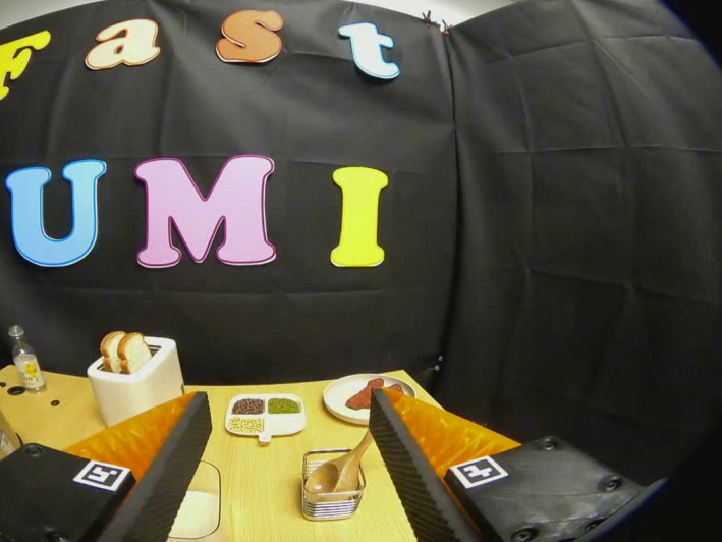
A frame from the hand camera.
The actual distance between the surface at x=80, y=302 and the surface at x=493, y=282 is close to 121.4cm.
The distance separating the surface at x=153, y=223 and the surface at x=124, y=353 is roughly 39.1cm.
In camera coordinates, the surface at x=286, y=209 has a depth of 82.7cm.
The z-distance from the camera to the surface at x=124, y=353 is 44.0cm.
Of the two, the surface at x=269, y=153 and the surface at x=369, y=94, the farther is the surface at x=369, y=94.
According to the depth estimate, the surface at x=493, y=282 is 100.9cm from the camera.
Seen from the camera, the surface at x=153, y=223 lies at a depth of 66.7cm.
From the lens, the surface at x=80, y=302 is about 60.4cm away.
